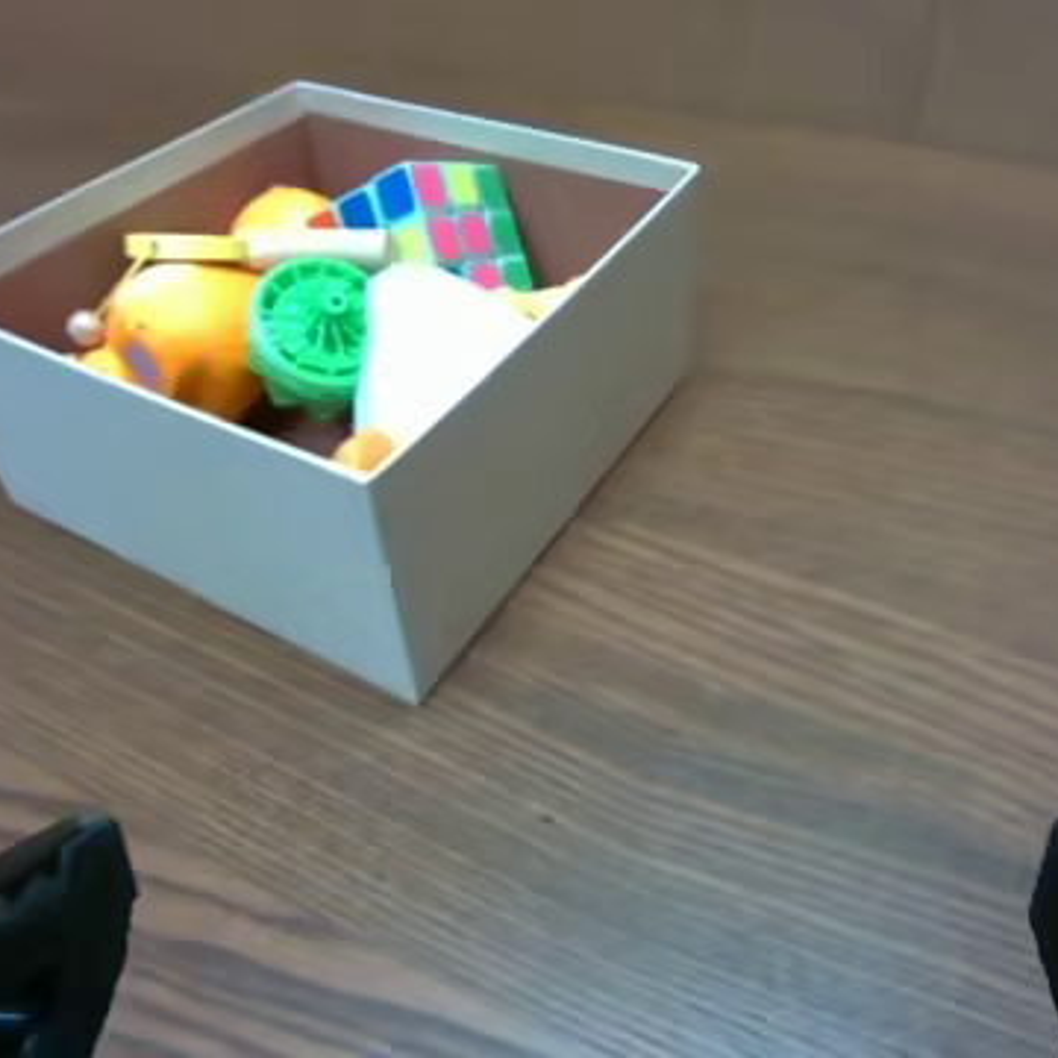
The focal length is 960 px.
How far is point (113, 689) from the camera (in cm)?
29.2
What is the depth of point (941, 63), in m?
0.532
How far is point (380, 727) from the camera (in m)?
0.281
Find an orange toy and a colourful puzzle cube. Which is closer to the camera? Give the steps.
Orange toy: pixel (177, 310), depth ~ 32.4 cm
Colourful puzzle cube: pixel (439, 204), depth ~ 36.1 cm
Comparison: 32.4 < 36.1
Closer to the camera: orange toy
